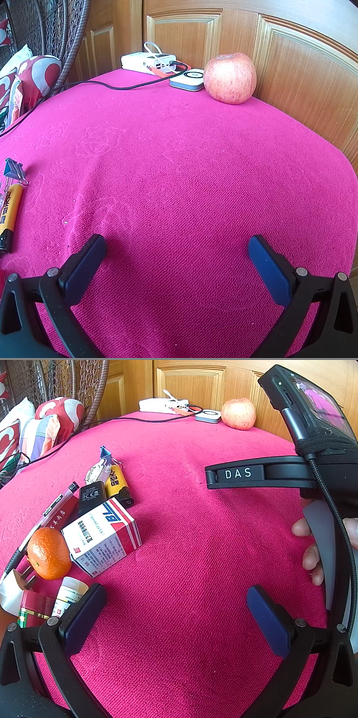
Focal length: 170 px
**Depth-wise, the spot at (x=141, y=606) or the black adapter at (x=90, y=496): which comes first?**
The spot at (x=141, y=606)

**The spot at (x=204, y=585) — depth?**
11 cm

**How far does the camera sit from the spot at (x=191, y=436)?**
25 cm

**I want to know how far the spot at (x=60, y=454) is from the camera.**
26 cm

**Which of these is closer to the viewer: the spot at (x=181, y=548) or the spot at (x=108, y=612)?**
The spot at (x=108, y=612)

